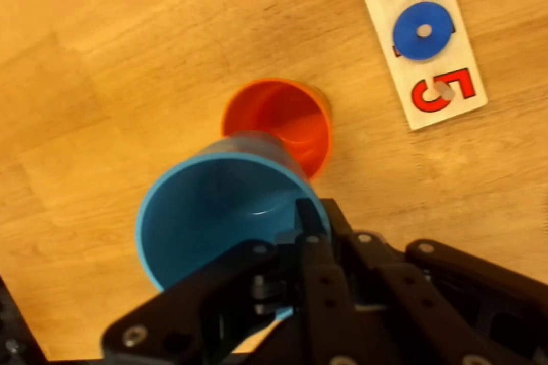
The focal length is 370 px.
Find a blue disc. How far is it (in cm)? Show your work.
Location: (418, 47)
Edges: (398, 18), (447, 43)
Apparent size = sqrt((447 - 398)^2 + (43 - 18)^2) = 55 px
True size ≈ 3.8 cm
Depth = focal length * true size / apparent size = 370 * 3.8 / 55 = 25.6 cm
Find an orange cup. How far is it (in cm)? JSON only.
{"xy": [276, 107], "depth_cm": 30.8}
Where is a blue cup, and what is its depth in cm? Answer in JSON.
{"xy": [220, 202], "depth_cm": 22.7}
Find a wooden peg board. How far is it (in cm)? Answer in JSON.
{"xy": [452, 69], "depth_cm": 27.1}
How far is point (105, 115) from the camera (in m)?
0.39
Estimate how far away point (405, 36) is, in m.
0.27
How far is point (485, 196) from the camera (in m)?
0.31
